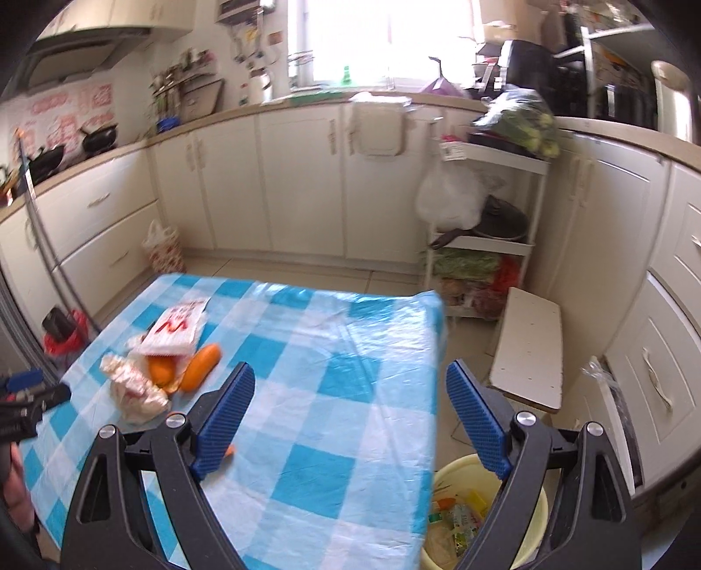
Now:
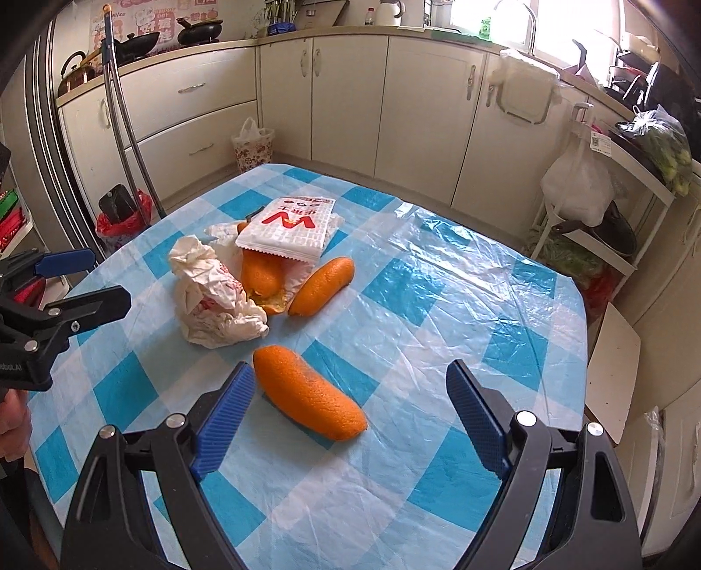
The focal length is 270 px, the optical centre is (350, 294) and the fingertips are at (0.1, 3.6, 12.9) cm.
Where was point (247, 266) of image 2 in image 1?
[150, 365]
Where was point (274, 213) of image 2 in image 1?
[163, 323]
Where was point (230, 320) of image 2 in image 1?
[144, 402]
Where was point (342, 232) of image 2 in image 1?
[213, 324]
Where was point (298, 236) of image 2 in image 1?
[177, 338]
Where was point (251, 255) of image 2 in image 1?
[150, 357]
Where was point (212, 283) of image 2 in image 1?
[126, 380]
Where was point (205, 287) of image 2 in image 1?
[123, 384]
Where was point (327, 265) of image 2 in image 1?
[199, 353]
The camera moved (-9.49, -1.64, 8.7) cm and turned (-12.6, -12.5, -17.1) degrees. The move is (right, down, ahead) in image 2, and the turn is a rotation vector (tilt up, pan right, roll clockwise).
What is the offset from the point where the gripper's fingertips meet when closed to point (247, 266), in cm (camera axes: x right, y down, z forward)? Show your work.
In image 1: (150, 365)
Lens distortion: too large to triangulate
Estimated depth ≈ 19.7 cm
Right of the camera ≈ -7.9 cm
Down from the camera ≈ -2.1 cm
Offset = (right, down, depth) − fingertips = (-7.9, -2.1, 19.7) − (0.1, 3.6, 12.9) = (-8.0, -5.7, 6.8) cm
Is that point where the fingertips would close? no
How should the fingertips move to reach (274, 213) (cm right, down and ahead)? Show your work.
In image 1: (163, 323)
Lens distortion: too large to triangulate
Estimated depth ≈ 24.2 cm
Right of the camera ≈ -7.2 cm
Down from the camera ≈ -7.7 cm
Offset = (right, down, depth) − fingertips = (-7.2, -7.7, 24.2) − (0.1, 3.6, 12.9) = (-7.3, -11.3, 11.3) cm
Is that point where the fingertips would close? no
